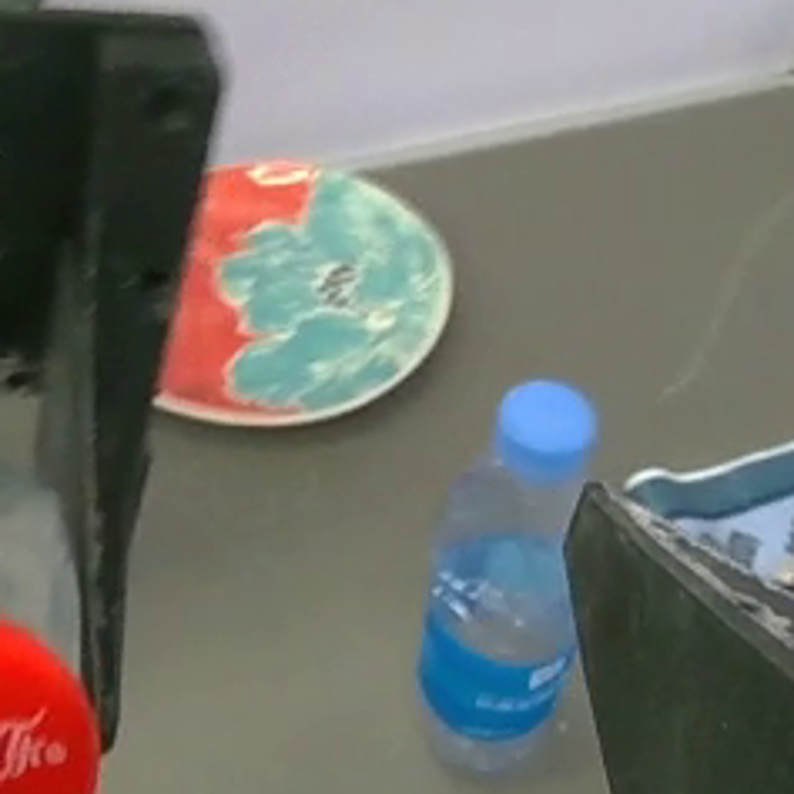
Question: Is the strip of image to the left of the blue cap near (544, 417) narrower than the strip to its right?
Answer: no

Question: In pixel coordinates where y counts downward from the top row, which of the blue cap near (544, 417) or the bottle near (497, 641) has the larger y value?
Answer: the bottle

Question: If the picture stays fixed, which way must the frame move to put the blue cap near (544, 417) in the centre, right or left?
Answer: right

